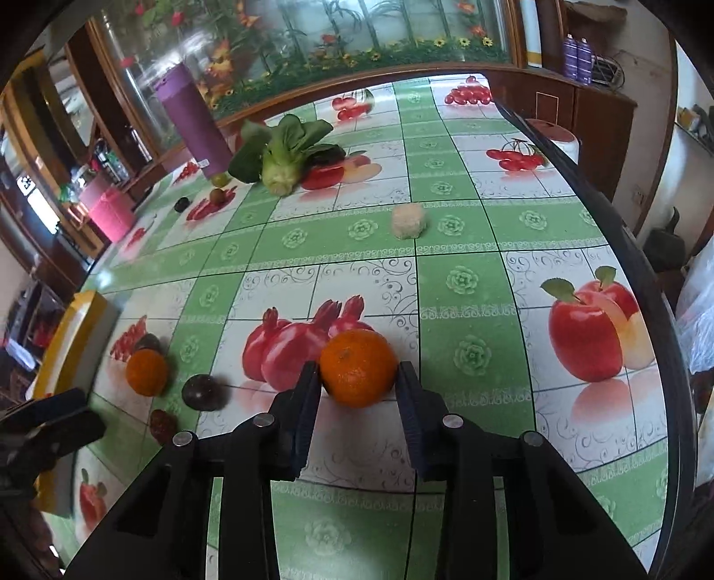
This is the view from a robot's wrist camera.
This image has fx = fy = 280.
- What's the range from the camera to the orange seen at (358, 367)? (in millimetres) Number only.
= 105
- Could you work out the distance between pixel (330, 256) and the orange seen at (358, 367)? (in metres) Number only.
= 0.109
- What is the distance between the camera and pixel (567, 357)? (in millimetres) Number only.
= 110
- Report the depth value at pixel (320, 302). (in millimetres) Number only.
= 174
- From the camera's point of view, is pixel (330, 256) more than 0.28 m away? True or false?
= false
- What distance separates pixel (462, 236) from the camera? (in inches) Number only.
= 7.0
